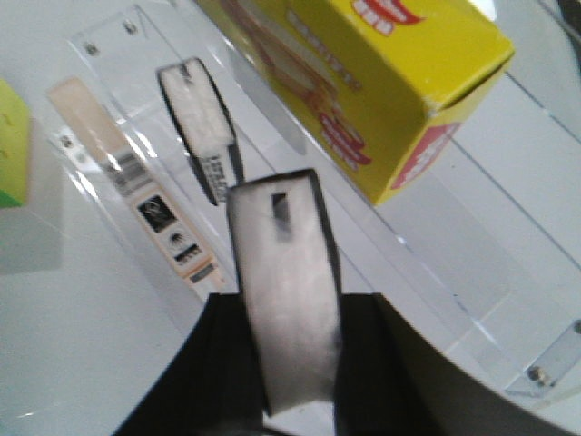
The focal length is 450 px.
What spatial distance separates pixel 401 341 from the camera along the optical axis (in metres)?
0.090

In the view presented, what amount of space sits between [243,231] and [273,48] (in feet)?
0.416

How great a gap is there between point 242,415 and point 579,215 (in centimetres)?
40.4

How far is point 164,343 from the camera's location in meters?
0.331

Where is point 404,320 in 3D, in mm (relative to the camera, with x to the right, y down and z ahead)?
(26, 25, 100)

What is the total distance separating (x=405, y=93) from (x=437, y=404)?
99mm

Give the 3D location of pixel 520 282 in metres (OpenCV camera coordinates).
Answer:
(0.188, 0.060, 0.363)

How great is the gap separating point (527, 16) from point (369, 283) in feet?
1.084

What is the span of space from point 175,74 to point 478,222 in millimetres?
276

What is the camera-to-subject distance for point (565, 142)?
412mm

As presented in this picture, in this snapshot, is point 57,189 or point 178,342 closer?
point 178,342

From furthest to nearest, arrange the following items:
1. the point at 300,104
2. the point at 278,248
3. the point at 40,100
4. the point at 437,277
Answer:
1. the point at 40,100
2. the point at 437,277
3. the point at 300,104
4. the point at 278,248

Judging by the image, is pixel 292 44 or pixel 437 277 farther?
pixel 437 277

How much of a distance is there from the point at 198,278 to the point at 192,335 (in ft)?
0.600

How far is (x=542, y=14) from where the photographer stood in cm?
46.4

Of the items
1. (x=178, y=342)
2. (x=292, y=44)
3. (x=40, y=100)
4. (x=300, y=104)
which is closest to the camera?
(x=292, y=44)

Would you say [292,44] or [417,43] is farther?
[292,44]

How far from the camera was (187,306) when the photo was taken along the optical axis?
340 millimetres

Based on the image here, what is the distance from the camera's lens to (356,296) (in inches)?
4.42

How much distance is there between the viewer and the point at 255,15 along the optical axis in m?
0.195

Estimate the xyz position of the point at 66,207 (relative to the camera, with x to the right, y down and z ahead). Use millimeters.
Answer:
(-178, 0, 362)

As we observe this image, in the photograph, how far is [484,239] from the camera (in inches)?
14.73

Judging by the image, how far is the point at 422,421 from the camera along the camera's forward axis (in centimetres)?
7.1
